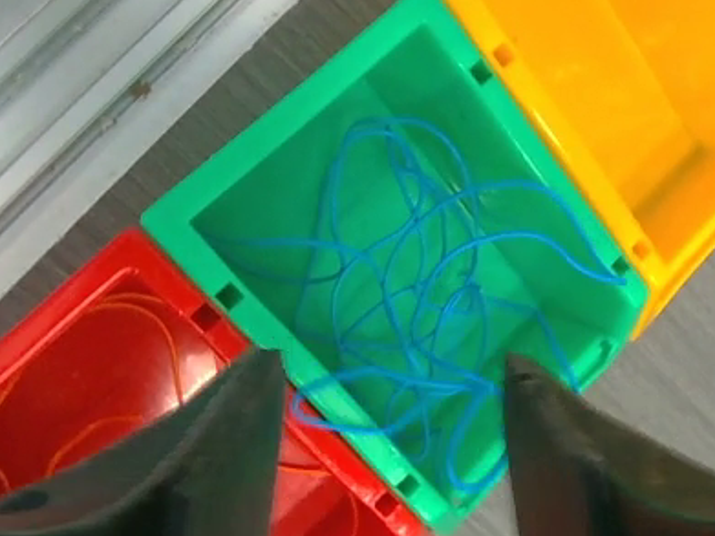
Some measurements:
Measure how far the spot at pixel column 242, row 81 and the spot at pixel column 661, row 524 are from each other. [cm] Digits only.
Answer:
26.6
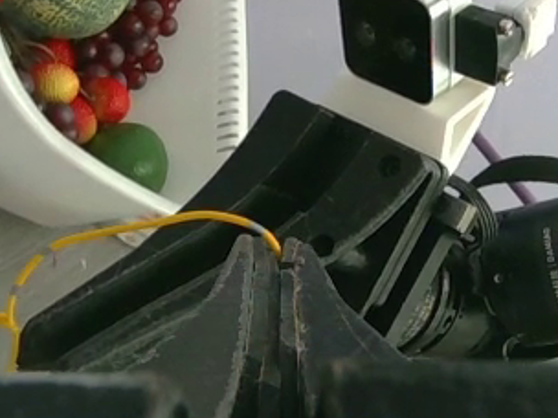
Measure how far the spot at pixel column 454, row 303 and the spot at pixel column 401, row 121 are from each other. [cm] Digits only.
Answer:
8.0
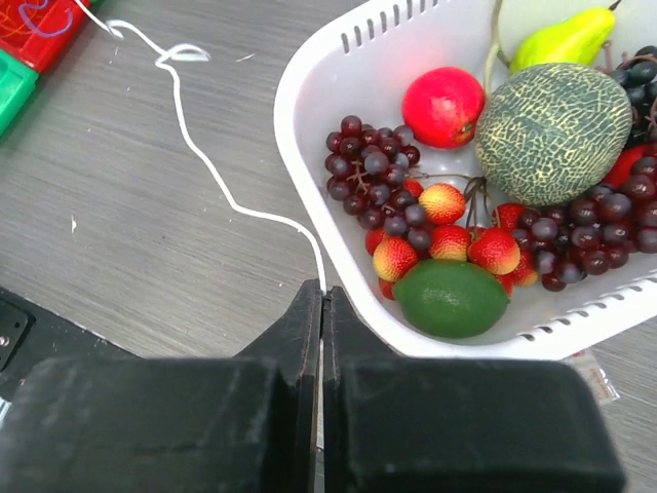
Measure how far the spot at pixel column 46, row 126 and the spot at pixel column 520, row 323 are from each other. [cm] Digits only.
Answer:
60.2
